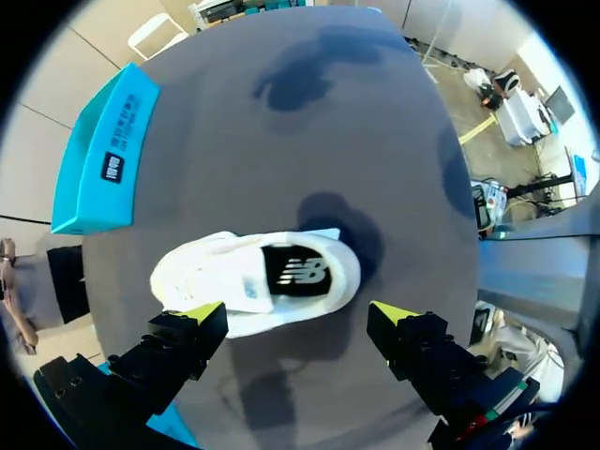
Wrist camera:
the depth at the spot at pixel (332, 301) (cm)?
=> Approx. 15.3 cm.
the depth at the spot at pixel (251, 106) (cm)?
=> Approx. 28.9 cm.
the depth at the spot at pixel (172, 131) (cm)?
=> Approx. 30.5 cm.
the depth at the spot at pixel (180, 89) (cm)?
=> Approx. 31.7 cm.
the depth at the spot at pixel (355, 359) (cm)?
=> Approx. 24.4 cm.
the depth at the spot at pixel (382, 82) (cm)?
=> Approx. 26.9 cm.
